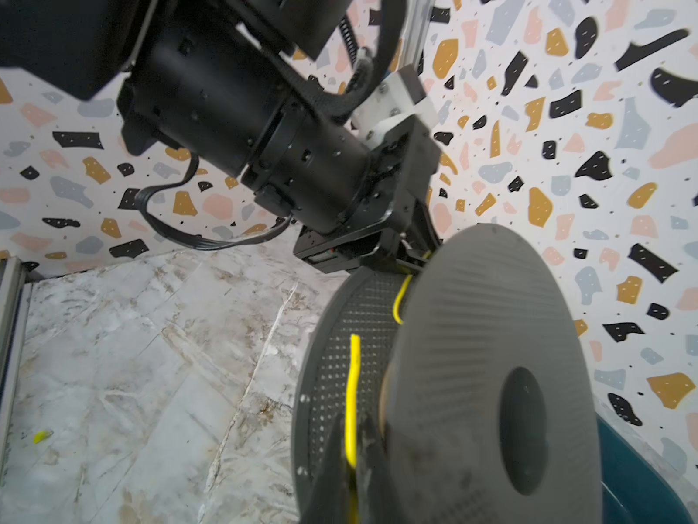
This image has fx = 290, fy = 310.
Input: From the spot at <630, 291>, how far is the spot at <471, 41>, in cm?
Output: 45.8 centimetres.
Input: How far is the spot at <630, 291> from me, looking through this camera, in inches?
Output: 16.4 inches.
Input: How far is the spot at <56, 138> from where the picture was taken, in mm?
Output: 427 millimetres.
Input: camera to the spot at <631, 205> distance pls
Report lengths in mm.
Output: 395 millimetres.
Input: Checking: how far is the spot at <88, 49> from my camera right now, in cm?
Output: 9.2 centimetres.
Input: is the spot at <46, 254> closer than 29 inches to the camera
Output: Yes.
